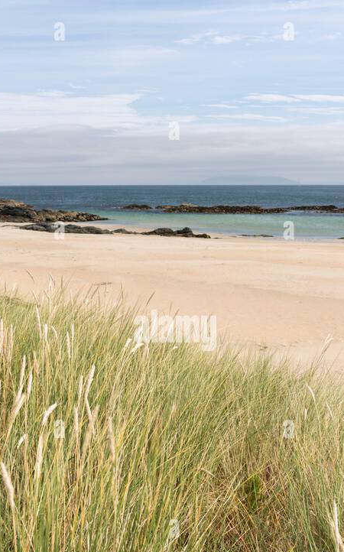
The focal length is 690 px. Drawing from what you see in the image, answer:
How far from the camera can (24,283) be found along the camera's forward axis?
1259 cm

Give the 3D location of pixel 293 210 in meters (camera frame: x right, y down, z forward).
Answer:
(9.55, -5.05, 55.43)

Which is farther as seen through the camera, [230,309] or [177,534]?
[230,309]

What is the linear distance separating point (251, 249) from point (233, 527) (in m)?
20.6

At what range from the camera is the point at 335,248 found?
24.0 m

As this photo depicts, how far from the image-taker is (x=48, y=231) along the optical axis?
3119 centimetres

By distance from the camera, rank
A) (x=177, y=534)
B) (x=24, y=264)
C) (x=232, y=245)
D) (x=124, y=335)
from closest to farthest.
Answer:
1. (x=177, y=534)
2. (x=124, y=335)
3. (x=24, y=264)
4. (x=232, y=245)

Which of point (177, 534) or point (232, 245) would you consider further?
point (232, 245)

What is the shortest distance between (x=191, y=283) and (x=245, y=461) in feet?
34.2

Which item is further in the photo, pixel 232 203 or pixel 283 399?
pixel 232 203

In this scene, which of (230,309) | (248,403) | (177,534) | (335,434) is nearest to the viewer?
(177,534)

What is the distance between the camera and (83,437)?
266cm

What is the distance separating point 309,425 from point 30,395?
1.49m

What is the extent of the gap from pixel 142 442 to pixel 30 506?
1108 millimetres

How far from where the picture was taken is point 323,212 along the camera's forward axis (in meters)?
53.9

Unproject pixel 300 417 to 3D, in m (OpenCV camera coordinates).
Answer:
(0.67, 0.74, 3.55)

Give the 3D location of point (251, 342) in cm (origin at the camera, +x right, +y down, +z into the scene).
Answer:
(99, 83, 847)

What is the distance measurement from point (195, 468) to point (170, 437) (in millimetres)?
180

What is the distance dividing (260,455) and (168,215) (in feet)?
159

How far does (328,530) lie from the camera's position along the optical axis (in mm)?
2370

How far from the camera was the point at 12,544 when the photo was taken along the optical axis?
1820 millimetres

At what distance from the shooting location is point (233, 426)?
350cm

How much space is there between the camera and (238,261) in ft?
60.6
